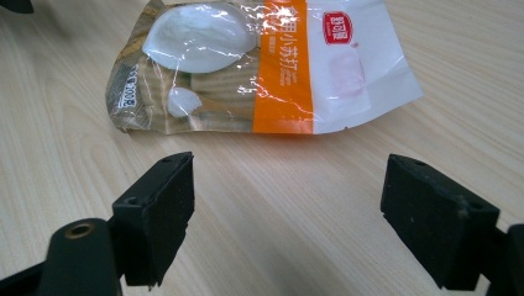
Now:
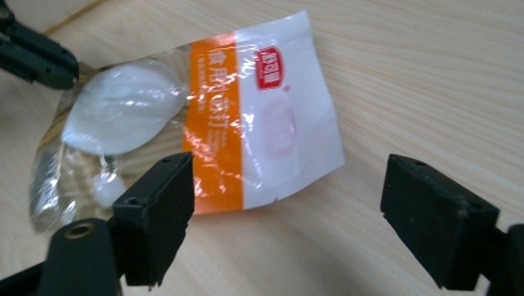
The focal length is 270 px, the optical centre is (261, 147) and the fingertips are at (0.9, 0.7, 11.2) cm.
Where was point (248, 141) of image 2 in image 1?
[317, 82]
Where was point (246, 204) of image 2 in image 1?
[316, 130]
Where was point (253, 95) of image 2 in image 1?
[322, 47]
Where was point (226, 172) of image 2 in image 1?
[298, 103]
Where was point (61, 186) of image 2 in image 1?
[139, 93]
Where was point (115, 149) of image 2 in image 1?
[193, 69]
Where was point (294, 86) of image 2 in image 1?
[363, 44]
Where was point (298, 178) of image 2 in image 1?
[369, 111]
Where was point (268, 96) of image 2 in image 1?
[337, 50]
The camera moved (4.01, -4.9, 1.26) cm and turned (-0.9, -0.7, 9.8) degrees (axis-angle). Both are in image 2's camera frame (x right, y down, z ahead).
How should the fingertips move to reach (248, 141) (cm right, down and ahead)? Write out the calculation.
In image 1: (317, 82)
Lens distortion: small
Corrected for the turn = (317, 82) rotated by (0.9, 0.7, -9.8) degrees = (308, 68)
Shift in y = 68 - 141 = -73 px
Pixels from centre = 68 - 147 = -79 px
Depth = (focal length * move down - pixels from centre * move ahead) / shift = (270 * (-4.9) - (-79) * 1.26) / (-73) = (-1323 - (-99.54)) / (-73) = -1223.46 / (-73) = 16.8 cm
Right of the camera = (x - centre x) * depth / focal length = (248 - 261) * 16.8 / 270 = -0.8 cm
Down from the camera = (y - centre y) * depth / focal length = (141 - 147) * 16.8 / 270 = -0.4 cm
From the fingertips = (right, down, depth) - fingertips = (-0.8, -0.4, 16.8) - (0.9, 0.7, 11.2) = (-1.7, -1.1, 5.6) cm
Between the fingers? no
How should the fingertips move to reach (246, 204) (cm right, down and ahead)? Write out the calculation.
In image 1: (316, 130)
Lens distortion: small
Corrected for the turn = (316, 130) rotated by (0.9, 0.7, -9.8) degrees = (315, 116)
Shift in y = 116 - 204 = -88 px
Pixels from centre = 116 - 147 = -31 px
Depth = (focal length * move down - pixels from centre * move ahead) / shift = (270 * (-4.9) - (-31) * 1.26) / (-88) = (-1323 - (-39.06)) / (-88) = -1283.94 / (-88) = 14.6 cm
Right of the camera = (x - centre x) * depth / focal length = (246 - 261) * 14.6 / 270 = -0.8 cm
Down from the camera = (y - centre y) * depth / focal length = (204 - 147) * 14.6 / 270 = 3.1 cm
From the fingertips = (right, down, depth) - fingertips = (-0.8, 3.1, 14.6) - (0.9, 0.7, 11.2) = (-1.7, 2.4, 3.4) cm
Between the fingers? no
